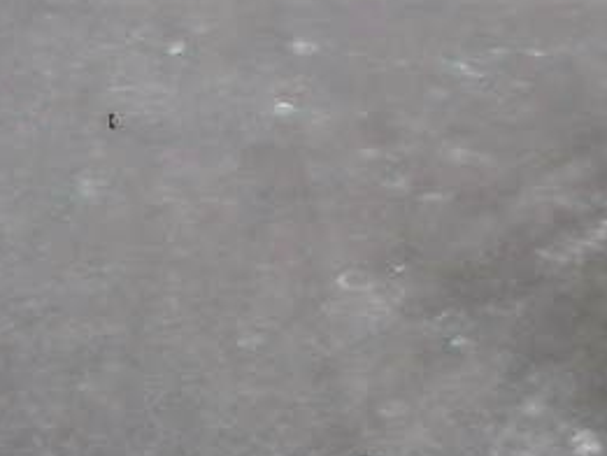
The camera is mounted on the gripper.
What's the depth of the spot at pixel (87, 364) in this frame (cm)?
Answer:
33.1 cm
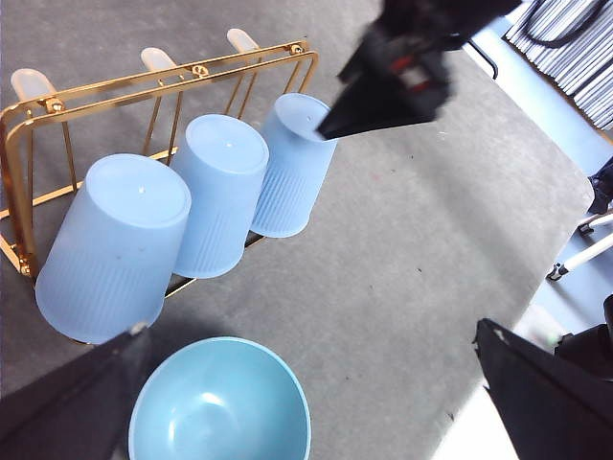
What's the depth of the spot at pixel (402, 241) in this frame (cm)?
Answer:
53.0 cm
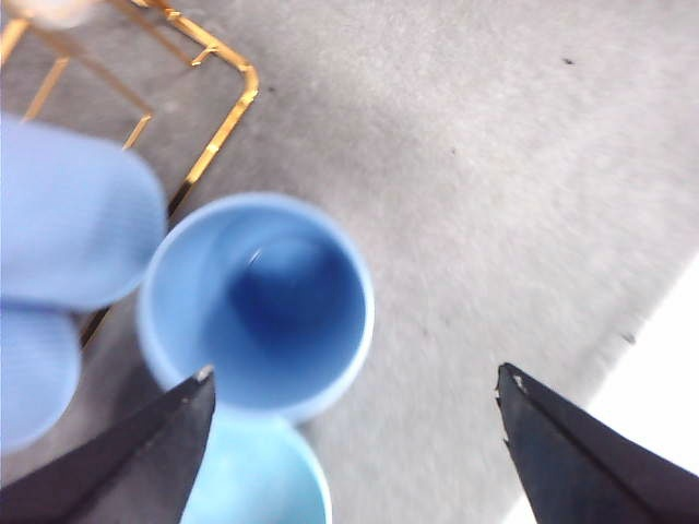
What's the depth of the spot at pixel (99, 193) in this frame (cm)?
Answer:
20.1 cm
